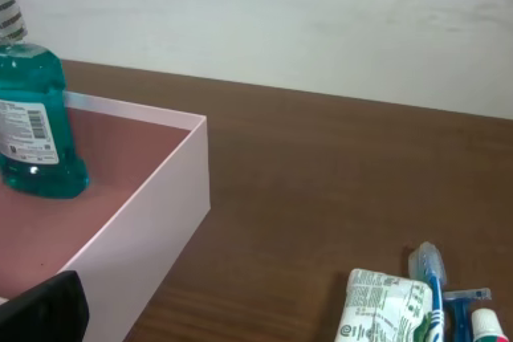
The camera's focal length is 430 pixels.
**Would the white-green packet at (382,329) have to move rightward in the picture to reach its centre?**
No.

**If you crop this photo from the top edge downward, is the teal bottle at (13,70) the last of the two to be cut away, compared with the white-green packet at (382,329)?**
No.

**Reading the photo row by row from the top, which of the white-green packet at (382,329) or the teal bottle at (13,70) would you reach first?**
The teal bottle.

**Suppose a caption reads 'the white-green packet at (382,329) appears on the right side of the teal bottle at (13,70)'. Is the caption correct?**
Yes.

